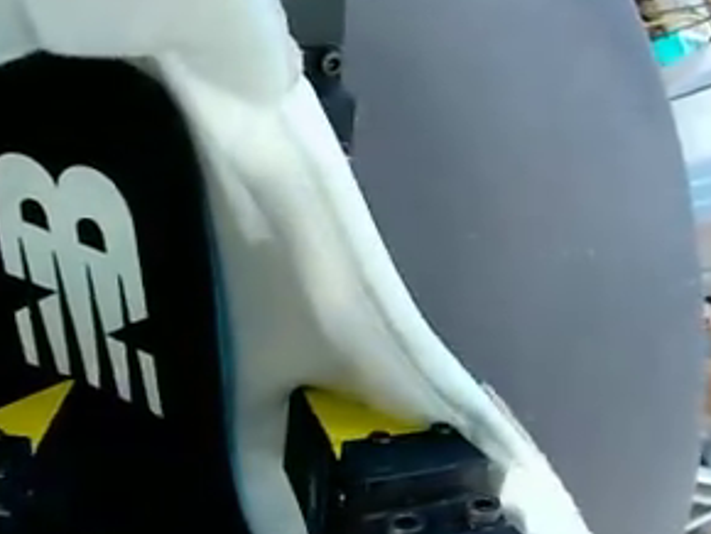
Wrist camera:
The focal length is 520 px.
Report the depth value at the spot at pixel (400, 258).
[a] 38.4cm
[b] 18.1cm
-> [b] 18.1cm
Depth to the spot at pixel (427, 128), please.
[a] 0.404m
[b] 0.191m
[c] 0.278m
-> [b] 0.191m
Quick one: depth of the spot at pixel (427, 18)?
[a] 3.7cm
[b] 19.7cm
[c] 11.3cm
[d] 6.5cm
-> [b] 19.7cm
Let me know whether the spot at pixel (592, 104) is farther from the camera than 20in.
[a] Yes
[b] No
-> [b] No
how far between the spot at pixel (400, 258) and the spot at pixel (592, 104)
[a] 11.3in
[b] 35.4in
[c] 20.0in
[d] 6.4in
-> [d] 6.4in
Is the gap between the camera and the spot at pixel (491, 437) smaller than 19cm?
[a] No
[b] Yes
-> [b] Yes
